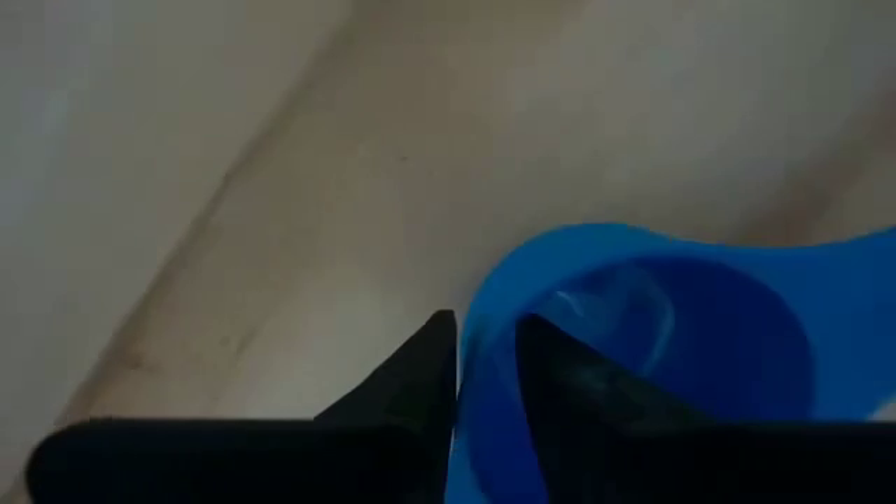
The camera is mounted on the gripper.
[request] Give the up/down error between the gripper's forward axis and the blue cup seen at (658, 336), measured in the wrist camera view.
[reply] 1.4 cm down
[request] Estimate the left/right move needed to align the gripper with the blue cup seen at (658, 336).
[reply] 5.3 cm right
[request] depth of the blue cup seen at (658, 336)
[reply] 13.7 cm
